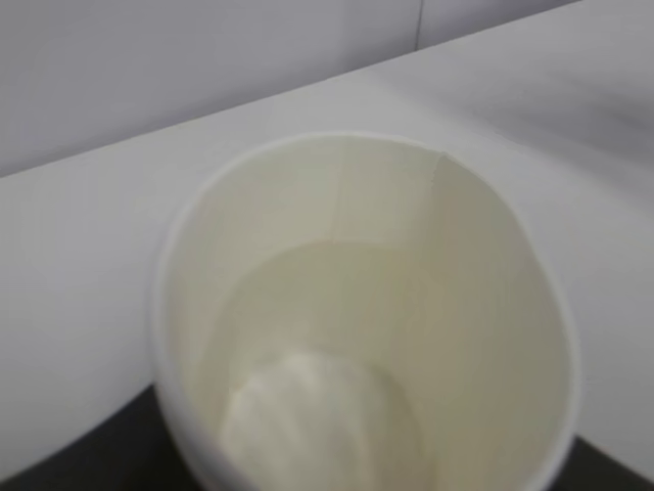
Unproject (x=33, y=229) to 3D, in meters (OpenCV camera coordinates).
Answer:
(-0.145, 0.000, 0.250)

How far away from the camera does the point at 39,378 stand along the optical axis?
189 millimetres

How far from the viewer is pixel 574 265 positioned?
0.822 feet

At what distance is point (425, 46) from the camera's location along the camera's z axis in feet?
1.573

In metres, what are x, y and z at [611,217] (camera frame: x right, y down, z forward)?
(0.158, -0.006, 0.282)

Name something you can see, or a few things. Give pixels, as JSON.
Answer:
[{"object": "cup", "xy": [358, 327]}]

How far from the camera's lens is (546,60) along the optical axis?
1.489ft

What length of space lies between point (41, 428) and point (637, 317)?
244 mm

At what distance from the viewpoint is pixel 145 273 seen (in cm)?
23.3

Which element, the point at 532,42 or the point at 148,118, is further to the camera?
the point at 532,42

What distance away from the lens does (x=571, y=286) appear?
23.9 cm

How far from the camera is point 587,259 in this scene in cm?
25.5

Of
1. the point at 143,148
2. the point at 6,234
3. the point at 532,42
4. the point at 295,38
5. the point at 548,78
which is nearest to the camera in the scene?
the point at 6,234

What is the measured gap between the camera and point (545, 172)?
0.314 m

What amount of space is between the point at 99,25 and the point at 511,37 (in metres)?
0.385

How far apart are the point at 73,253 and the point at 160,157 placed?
88 mm

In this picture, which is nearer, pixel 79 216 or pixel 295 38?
pixel 79 216

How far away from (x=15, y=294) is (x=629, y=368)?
25.9cm
